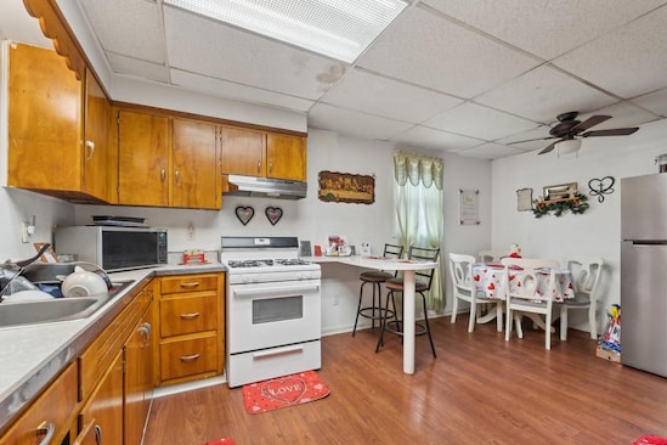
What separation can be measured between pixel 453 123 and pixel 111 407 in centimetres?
357

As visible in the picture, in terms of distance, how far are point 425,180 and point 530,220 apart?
65.7 inches

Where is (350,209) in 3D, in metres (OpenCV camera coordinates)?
(0.20, -0.15, 3.66)

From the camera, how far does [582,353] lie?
2.98 m

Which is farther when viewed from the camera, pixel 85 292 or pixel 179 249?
pixel 179 249

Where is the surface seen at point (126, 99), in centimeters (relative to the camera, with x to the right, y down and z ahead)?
(-164, -97, 224)

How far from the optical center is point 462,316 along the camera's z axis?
4.22 meters

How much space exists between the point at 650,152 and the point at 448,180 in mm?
2013

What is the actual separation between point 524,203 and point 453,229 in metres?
1.05

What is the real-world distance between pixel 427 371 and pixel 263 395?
55.2 inches

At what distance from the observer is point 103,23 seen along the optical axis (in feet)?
5.39

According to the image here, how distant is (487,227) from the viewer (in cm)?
485

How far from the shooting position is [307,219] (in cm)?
338

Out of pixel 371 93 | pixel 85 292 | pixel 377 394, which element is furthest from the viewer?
pixel 371 93

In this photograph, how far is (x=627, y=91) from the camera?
2.61 meters

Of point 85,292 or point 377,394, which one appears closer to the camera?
point 85,292

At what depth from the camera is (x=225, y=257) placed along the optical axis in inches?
107

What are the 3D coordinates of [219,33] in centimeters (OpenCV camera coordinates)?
(-70, -114, 177)

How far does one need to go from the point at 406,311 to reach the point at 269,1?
2333 millimetres

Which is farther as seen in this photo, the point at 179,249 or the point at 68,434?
the point at 179,249

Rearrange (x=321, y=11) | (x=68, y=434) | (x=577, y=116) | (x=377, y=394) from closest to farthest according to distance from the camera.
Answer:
(x=68, y=434) → (x=321, y=11) → (x=377, y=394) → (x=577, y=116)

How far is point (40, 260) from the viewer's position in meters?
1.52

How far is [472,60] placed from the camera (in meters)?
2.11
